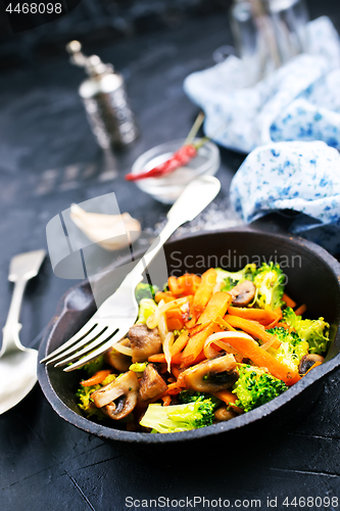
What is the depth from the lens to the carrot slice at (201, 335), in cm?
84.3
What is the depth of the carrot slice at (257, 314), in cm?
86.3
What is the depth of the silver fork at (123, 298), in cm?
87.3
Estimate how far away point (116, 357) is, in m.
0.87
